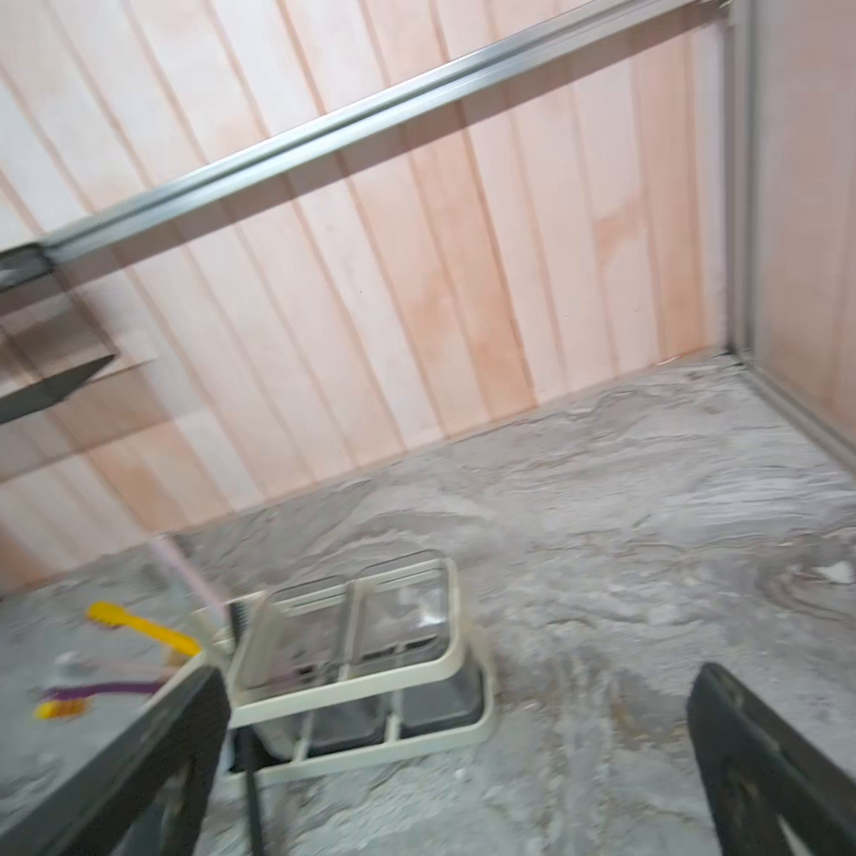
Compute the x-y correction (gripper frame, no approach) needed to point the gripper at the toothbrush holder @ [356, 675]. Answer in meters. left by 0.074 meters / down by 0.205 meters
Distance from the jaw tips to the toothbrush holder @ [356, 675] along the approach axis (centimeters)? 16.0 centimeters
